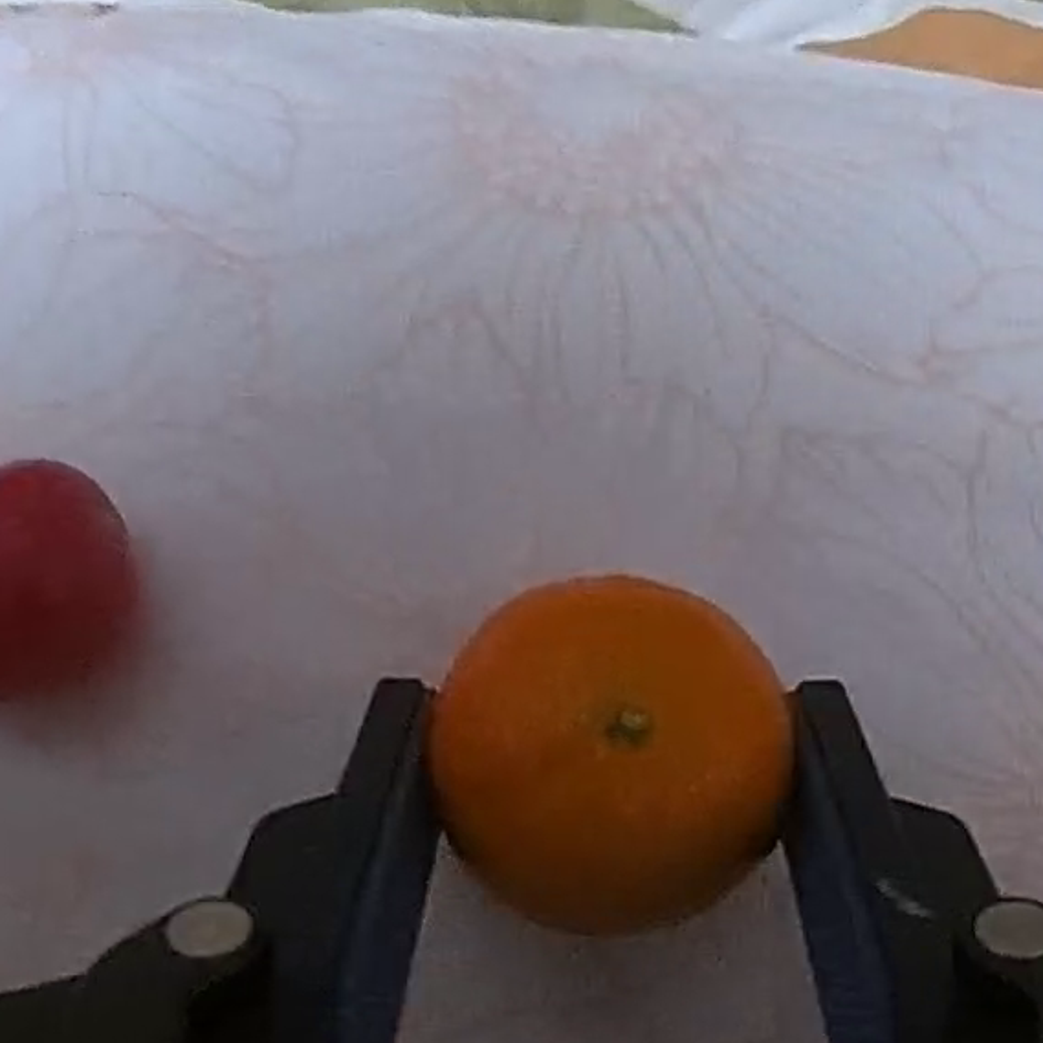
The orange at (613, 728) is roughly 3.5 cm across.
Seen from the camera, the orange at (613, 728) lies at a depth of 9.9 cm.
